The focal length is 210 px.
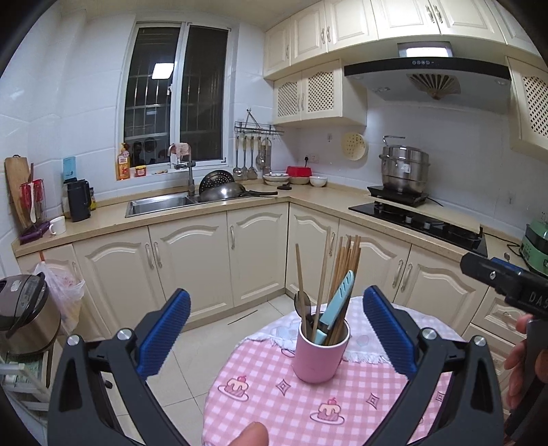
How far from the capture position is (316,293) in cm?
131.1

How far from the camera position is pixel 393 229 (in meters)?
0.801

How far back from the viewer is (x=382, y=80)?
2.693 feet

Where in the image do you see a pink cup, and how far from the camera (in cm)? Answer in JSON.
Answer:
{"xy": [320, 355], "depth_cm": 26.1}

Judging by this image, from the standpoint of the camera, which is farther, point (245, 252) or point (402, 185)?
point (245, 252)

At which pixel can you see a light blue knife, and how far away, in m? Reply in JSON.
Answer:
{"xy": [337, 302], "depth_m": 0.298}

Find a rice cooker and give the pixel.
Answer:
[25,315]

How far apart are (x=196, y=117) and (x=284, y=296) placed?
157.3 centimetres

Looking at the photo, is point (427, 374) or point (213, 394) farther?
point (213, 394)

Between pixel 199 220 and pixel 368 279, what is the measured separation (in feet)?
2.943

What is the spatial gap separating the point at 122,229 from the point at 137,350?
0.977 meters

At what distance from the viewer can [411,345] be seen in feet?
0.214

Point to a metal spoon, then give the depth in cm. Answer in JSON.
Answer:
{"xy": [302, 303], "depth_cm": 30.8}

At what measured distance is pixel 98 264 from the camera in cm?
73.9

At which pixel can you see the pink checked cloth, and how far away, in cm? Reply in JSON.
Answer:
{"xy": [267, 405], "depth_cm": 24.8}

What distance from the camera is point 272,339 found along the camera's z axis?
0.389 meters

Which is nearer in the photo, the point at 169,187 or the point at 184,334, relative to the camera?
the point at 184,334

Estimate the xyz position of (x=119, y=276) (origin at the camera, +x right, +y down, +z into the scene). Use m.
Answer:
(-0.780, 0.233, 0.821)

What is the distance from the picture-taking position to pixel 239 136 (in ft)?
5.172

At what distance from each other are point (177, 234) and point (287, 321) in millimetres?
760

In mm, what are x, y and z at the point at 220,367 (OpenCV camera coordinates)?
(-304, 748, 943)

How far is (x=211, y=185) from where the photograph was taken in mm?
1310
